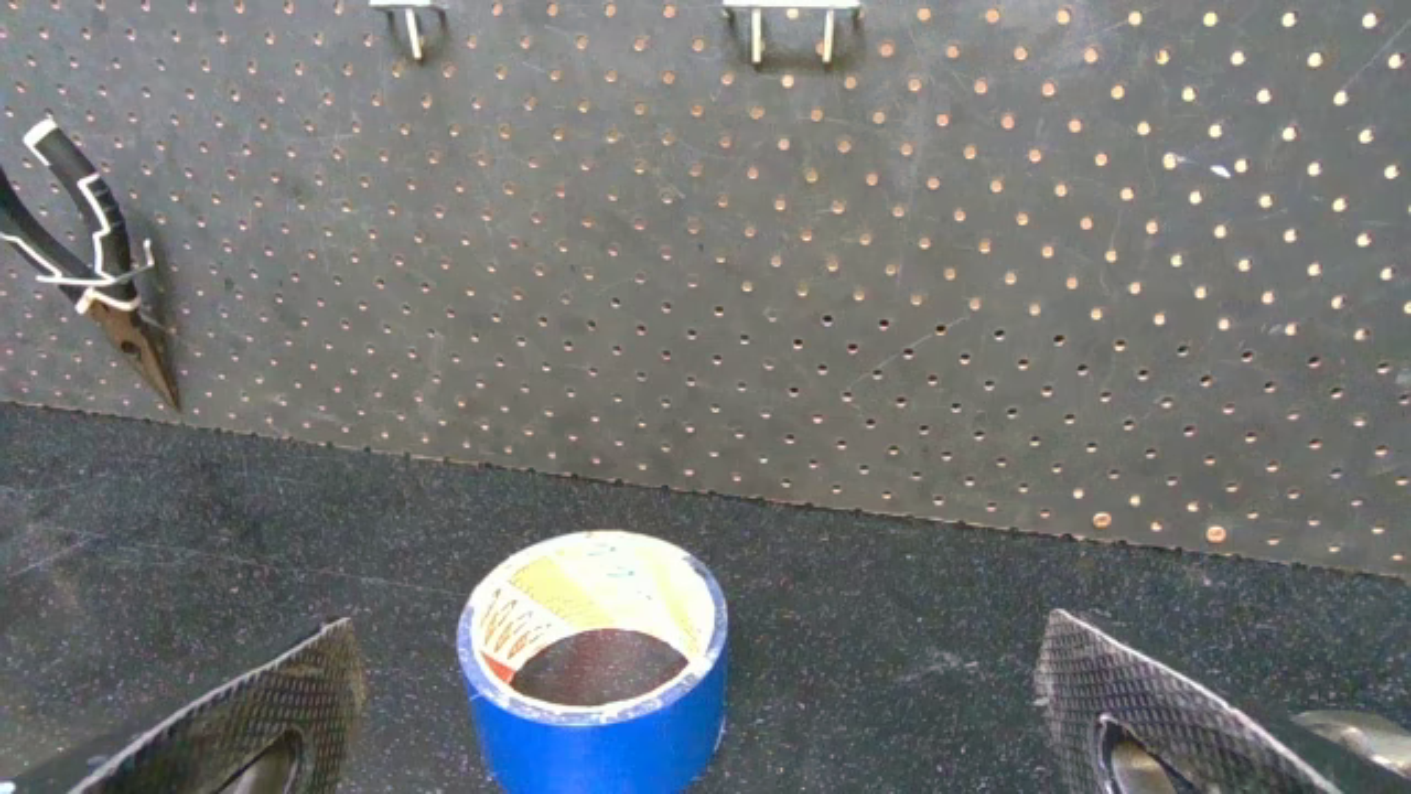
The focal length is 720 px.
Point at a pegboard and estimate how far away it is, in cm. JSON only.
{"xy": [966, 276], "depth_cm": 31.8}
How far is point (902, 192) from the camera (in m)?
0.31
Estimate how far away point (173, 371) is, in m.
0.44
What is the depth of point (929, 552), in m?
0.35
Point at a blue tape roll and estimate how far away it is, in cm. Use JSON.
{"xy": [629, 746], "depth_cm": 22.4}
